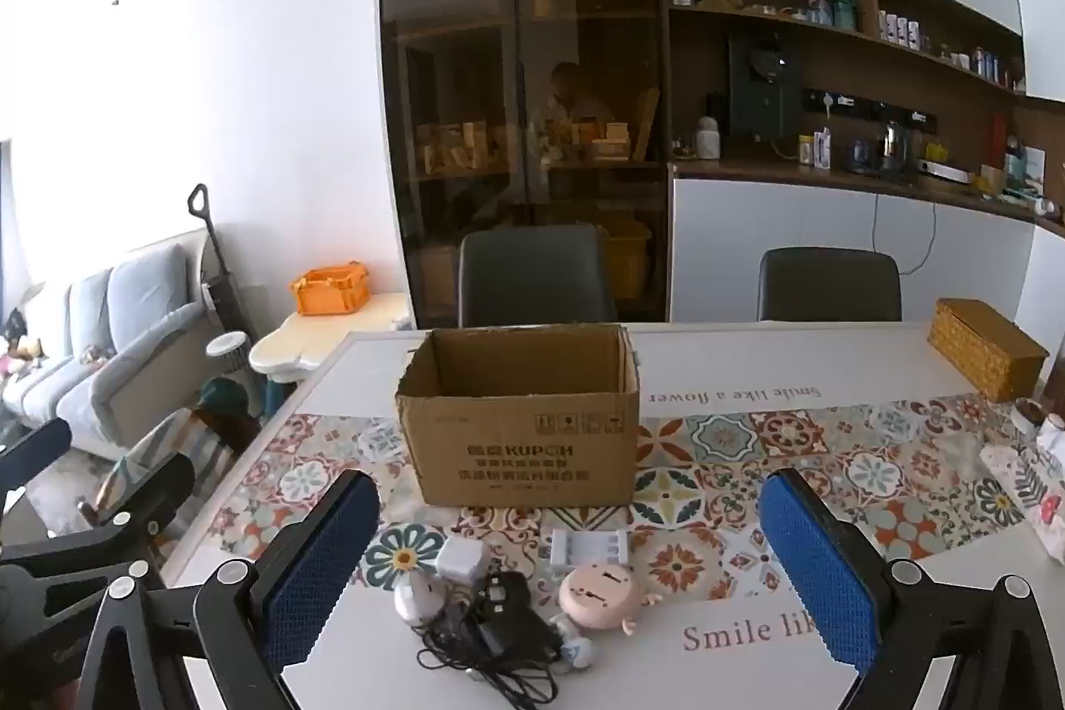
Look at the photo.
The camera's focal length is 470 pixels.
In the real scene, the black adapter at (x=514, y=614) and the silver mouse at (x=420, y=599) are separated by 9 centimetres, point to point.
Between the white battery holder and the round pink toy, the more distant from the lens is the white battery holder.
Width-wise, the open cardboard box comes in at 23 centimetres.
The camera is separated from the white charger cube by 39 centimetres.
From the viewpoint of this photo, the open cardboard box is 42 centimetres away.
